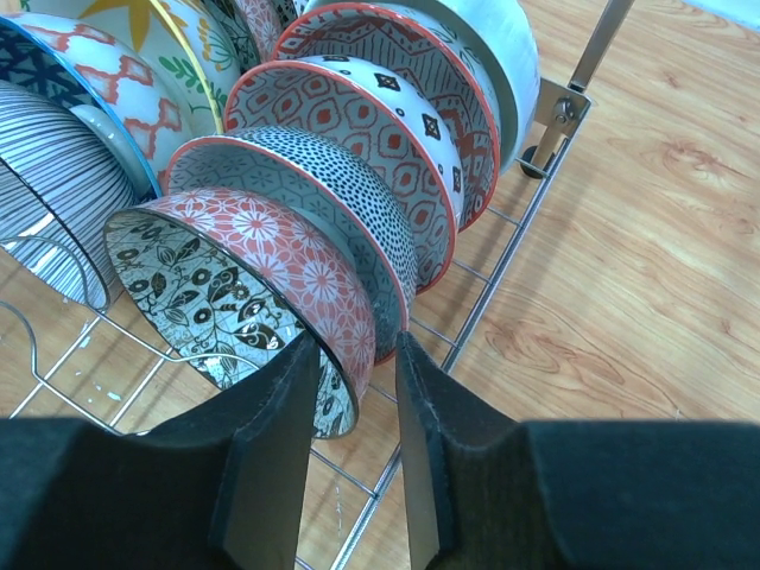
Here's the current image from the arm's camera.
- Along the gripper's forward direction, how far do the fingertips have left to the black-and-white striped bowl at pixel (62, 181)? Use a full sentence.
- Counting only the direction the gripper points, the black-and-white striped bowl at pixel (62, 181) is ahead of the jaw tips by 5.8 cm.
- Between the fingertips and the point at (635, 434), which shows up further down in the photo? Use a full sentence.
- In the photo, the point at (635, 434) appears further down.
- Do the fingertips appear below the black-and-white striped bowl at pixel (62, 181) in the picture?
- Yes.
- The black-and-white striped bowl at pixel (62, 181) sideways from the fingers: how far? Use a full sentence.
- Measured sideways from the fingers, the position of the black-and-white striped bowl at pixel (62, 181) is 11.1 cm left.
